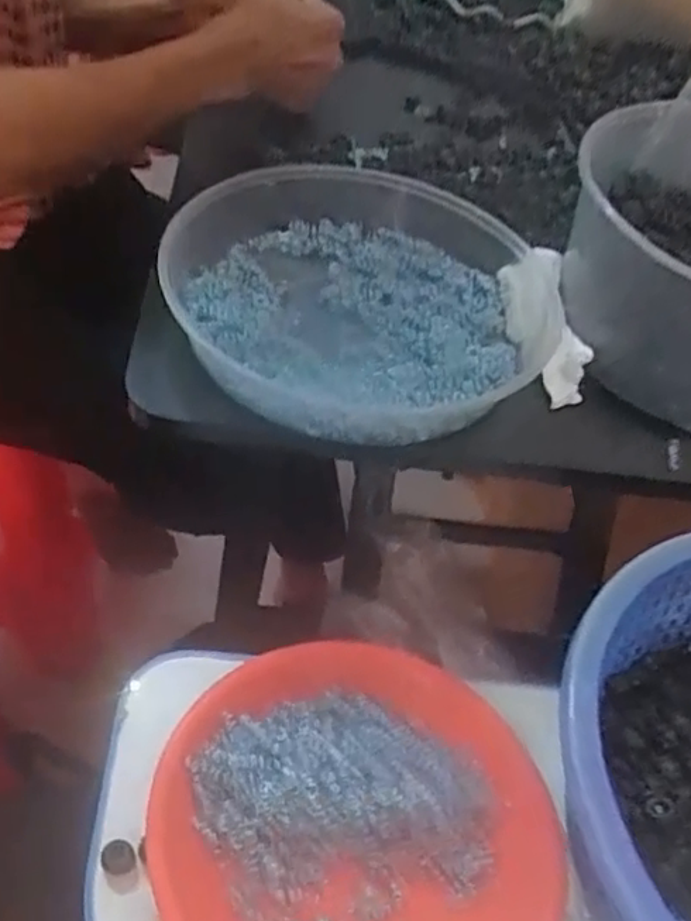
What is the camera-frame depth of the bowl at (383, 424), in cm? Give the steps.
Edge pixels: (157, 263), (562, 331)
Real span across the line of sight ≈ 24.7 cm
Apparent span = sqrt((562 - 157)^2 + (331 - 263)^2) = 411 px
Focal length ≈ 830 px
Distance = focal length * real span / apparent span = 830 * 24.7 / 411 = 49.9 cm
